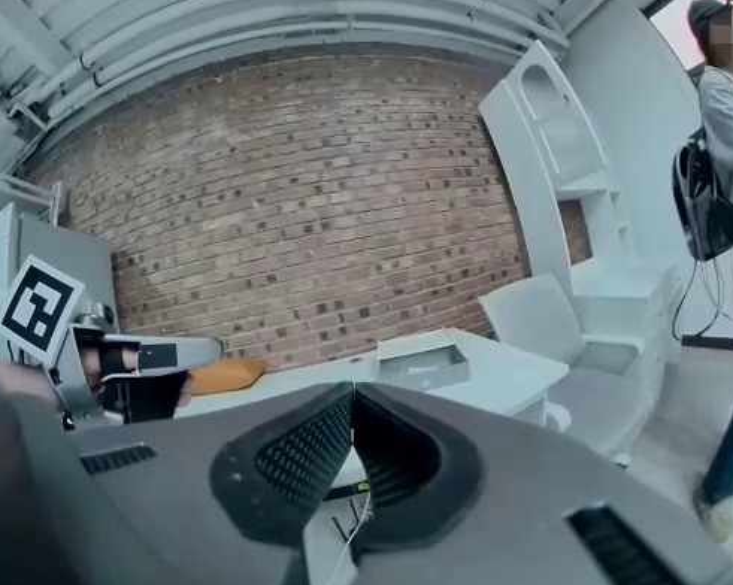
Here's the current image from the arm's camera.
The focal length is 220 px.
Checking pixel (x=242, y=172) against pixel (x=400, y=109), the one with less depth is pixel (x=242, y=172).
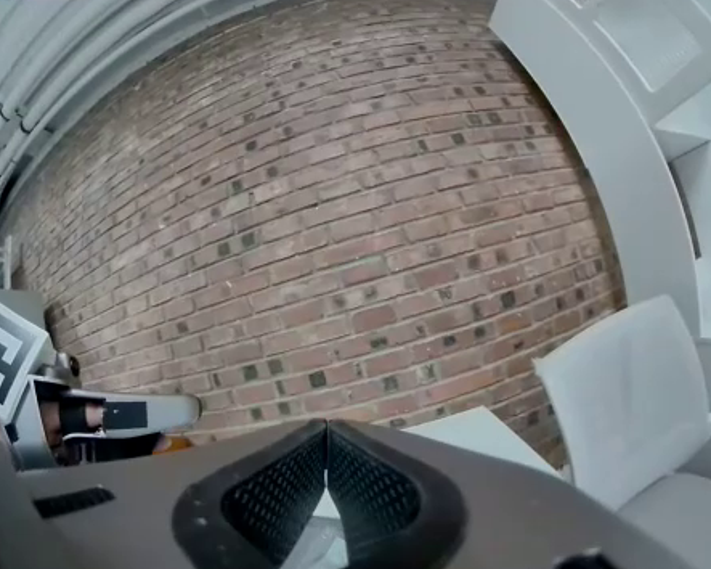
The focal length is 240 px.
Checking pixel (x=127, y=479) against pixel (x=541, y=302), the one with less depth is pixel (x=127, y=479).
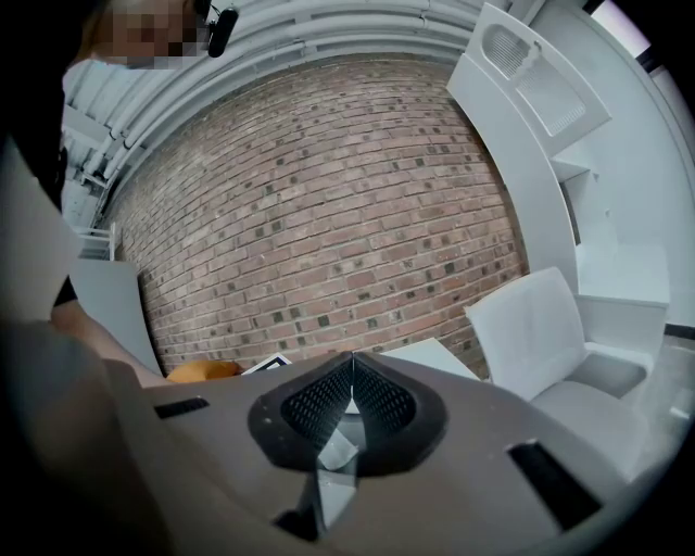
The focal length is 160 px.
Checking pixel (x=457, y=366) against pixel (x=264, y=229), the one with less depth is pixel (x=457, y=366).
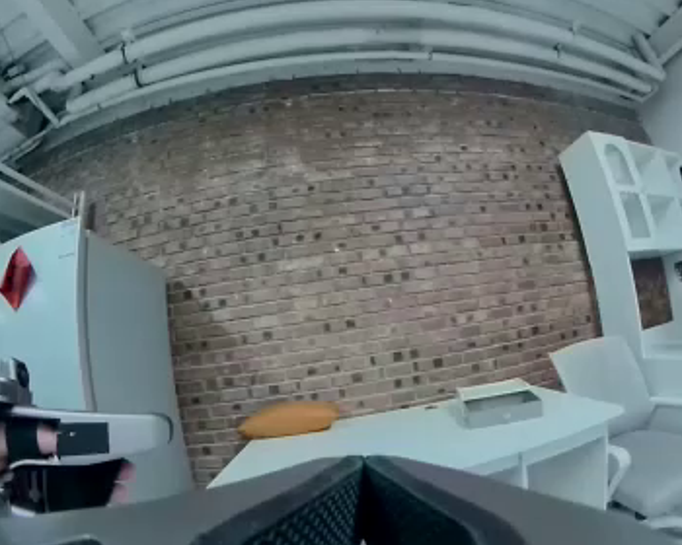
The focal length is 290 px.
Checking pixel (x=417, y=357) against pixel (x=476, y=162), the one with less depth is pixel (x=417, y=357).
